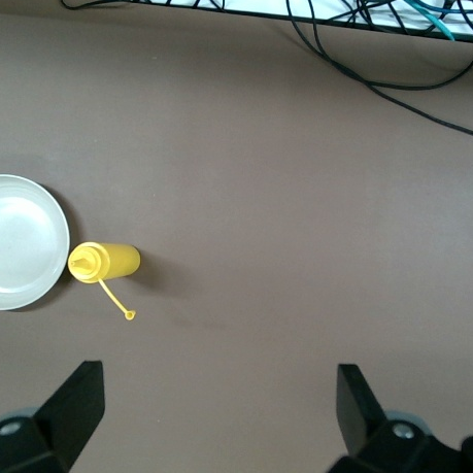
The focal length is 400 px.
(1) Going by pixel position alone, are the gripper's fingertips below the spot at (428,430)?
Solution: No.
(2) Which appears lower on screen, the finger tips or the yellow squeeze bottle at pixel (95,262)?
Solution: In the photo, the finger tips appear lower than the yellow squeeze bottle at pixel (95,262).
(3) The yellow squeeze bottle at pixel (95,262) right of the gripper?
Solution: no
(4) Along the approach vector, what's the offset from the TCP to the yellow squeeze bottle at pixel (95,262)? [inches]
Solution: Looks like 11.4 inches.
